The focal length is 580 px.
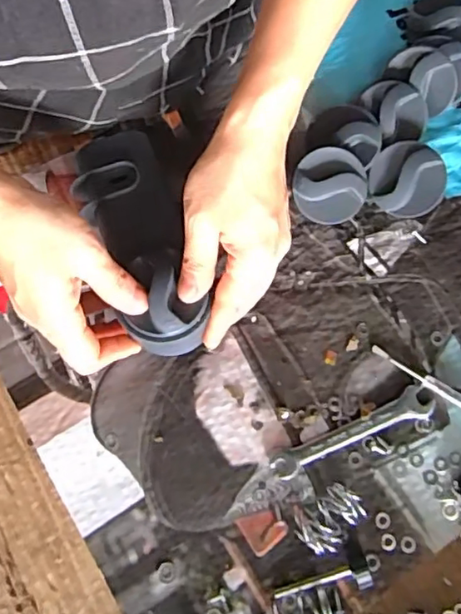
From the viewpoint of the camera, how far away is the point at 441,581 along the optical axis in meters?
0.39

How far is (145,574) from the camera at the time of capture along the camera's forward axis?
15.43 inches

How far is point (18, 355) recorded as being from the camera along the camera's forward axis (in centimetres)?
42.1

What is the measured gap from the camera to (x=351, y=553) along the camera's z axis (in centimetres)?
38.4

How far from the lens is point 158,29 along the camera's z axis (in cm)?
22.0

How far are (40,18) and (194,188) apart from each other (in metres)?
0.15

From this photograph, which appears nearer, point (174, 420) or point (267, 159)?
point (267, 159)

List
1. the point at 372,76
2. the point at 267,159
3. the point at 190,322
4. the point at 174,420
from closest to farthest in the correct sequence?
the point at 267,159
the point at 190,322
the point at 174,420
the point at 372,76

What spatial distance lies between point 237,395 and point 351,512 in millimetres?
105

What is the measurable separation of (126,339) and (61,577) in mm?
156

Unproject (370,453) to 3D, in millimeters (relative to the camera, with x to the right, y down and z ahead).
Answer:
(97, 98, 405)

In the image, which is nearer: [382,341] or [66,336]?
[66,336]

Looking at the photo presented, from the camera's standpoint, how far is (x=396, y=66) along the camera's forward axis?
437 millimetres

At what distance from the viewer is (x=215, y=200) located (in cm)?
32.7

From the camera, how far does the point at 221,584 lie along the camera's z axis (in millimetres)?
391

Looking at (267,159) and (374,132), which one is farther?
(374,132)

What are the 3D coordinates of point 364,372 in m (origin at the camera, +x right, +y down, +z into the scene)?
(0.096, 0.044, 0.416)

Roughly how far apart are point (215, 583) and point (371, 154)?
317 millimetres

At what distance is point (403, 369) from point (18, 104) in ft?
1.03

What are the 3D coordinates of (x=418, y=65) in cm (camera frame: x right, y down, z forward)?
(14.6, -18.8, 42.5)

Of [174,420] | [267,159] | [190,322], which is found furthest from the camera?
[174,420]

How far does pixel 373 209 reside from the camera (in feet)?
1.45

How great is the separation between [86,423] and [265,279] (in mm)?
161
